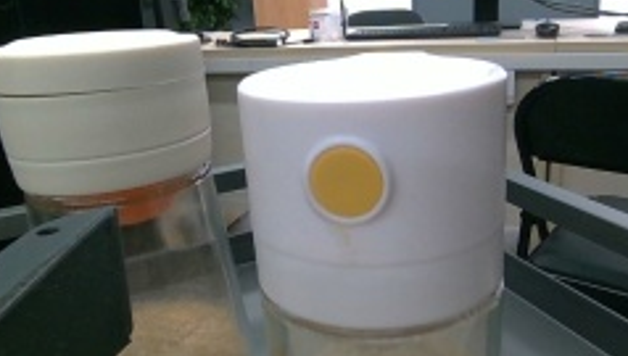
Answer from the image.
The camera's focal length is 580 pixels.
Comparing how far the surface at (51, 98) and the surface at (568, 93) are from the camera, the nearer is the surface at (51, 98).
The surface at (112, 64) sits 7 in from the camera.
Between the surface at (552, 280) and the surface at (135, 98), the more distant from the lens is the surface at (552, 280).
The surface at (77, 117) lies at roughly 7 in from the camera.
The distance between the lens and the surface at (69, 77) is 7 in.
